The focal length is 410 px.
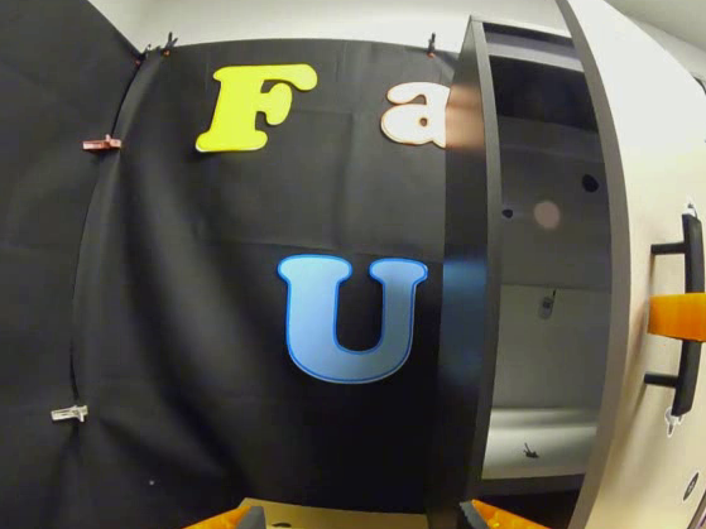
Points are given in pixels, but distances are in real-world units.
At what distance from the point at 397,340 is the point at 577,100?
62.7cm

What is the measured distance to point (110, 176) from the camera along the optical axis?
0.818m

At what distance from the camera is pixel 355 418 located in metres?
0.781

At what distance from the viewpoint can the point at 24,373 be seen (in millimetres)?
563

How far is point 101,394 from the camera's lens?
0.743 meters

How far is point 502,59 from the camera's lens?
1.514ft

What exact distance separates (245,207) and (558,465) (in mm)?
798

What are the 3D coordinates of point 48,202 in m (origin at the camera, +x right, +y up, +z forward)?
(-0.630, 0.176, 0.663)

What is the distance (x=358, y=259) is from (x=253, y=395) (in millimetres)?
398

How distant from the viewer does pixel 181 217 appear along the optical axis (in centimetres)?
85.4

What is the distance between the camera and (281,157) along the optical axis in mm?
895

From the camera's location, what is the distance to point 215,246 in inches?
33.59

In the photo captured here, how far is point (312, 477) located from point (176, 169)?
33.95 inches

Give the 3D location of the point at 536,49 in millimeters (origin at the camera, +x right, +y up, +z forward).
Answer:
(245, 349, 445)

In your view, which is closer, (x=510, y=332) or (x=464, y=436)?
(x=464, y=436)

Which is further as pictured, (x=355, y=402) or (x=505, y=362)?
(x=355, y=402)

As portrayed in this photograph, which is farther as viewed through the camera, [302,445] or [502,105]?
[302,445]

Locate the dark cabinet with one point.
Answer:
(466, 277)
